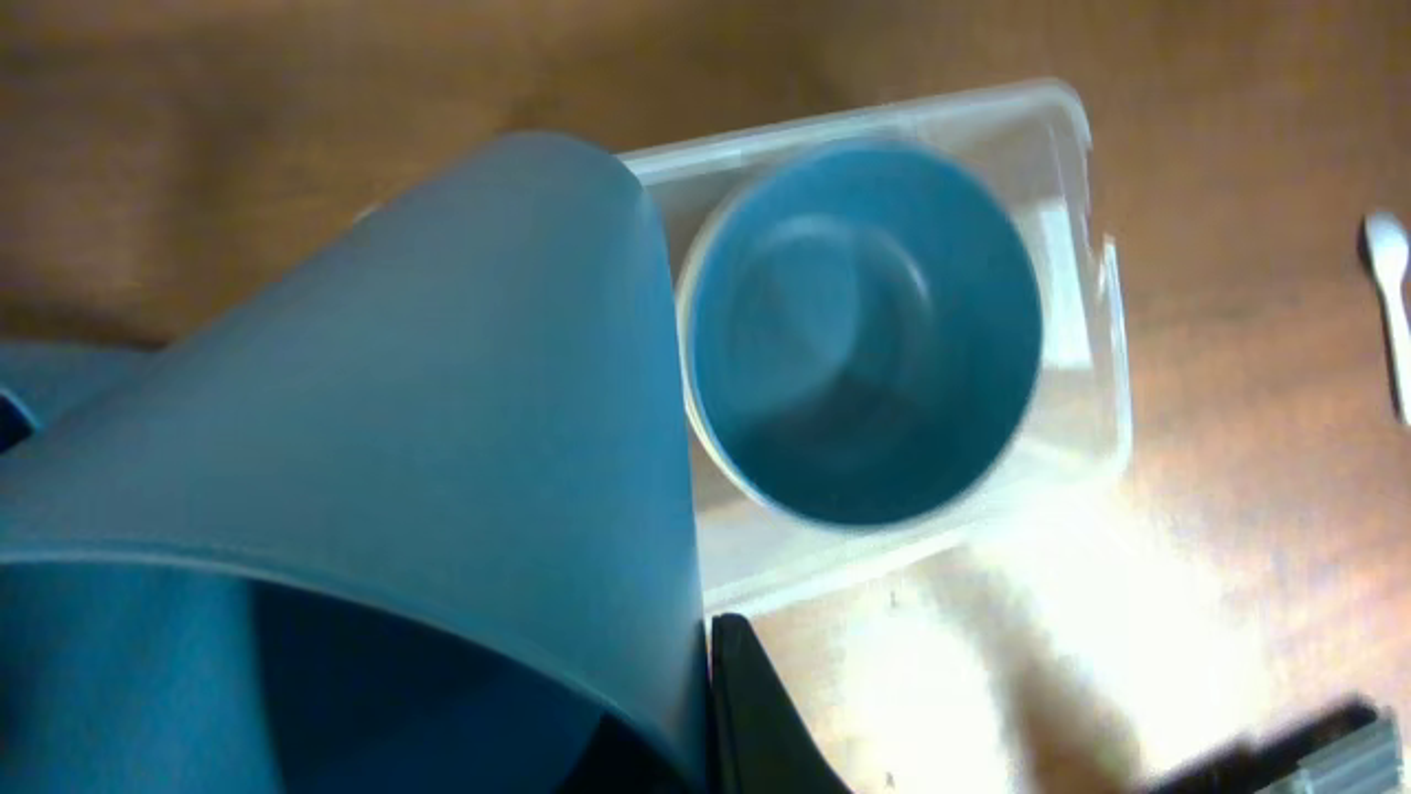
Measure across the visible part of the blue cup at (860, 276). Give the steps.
True size ≈ 16.6 cm
Edge pixels: (860, 142), (860, 526)
Size in the image = 526 - 142 = 384 px
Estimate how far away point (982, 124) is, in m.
0.323
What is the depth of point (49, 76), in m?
0.299
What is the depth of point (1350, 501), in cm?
52.2
